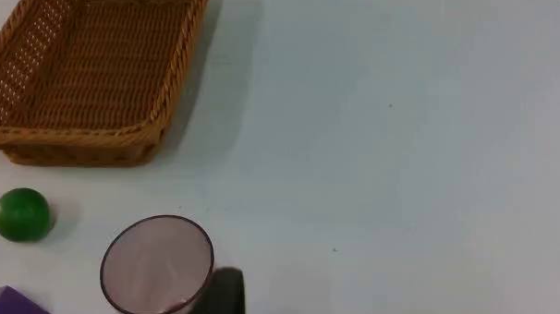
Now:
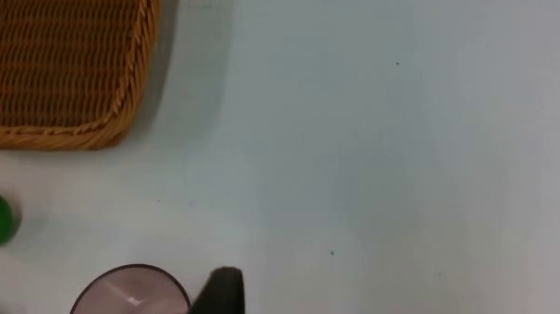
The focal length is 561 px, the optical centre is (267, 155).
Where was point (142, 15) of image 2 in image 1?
[178, 54]
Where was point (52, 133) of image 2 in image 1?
[96, 134]
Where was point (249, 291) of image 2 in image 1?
[260, 281]
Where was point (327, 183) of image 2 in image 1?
[332, 194]
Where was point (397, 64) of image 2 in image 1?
[392, 105]
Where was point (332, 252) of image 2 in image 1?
[336, 249]
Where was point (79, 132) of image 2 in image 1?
[120, 133]
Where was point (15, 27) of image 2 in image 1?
[66, 74]
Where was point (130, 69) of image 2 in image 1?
[166, 90]
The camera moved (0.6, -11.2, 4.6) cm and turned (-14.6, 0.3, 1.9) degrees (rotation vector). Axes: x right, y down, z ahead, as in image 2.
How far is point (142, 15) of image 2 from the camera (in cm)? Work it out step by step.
In image 1: (178, 54)
Lens distortion: small
Without the rotation = (178, 54) rotated by (14.6, -0.3, -1.9) degrees = (161, -101)
Parallax in y = -101 - 15 = -116 px
Pixels from centre = -101 - 155 = -256 px
Depth = (focal length · move down - pixels from centre · move ahead) / parallax = (561 · (-11.2) - (-256) · 4.6) / (-116) = (-6283.2 - (-1177.6)) / (-116) = -5105.6 / (-116) = 44.0 cm
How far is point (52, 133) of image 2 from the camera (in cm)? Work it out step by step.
In image 1: (96, 134)
Lens distortion: small
Without the rotation = (96, 134) rotated by (14.6, -0.3, -1.9) degrees = (82, -8)
Parallax in y = -8 - 133 = -141 px
Pixels from centre = -8 - 155 = -163 px
Depth = (focal length · move down - pixels from centre · move ahead) / parallax = (561 · (-11.2) - (-163) · 4.6) / (-141) = (-6283.2 - (-749.8)) / (-141) = -5533.4 / (-141) = 39.2 cm
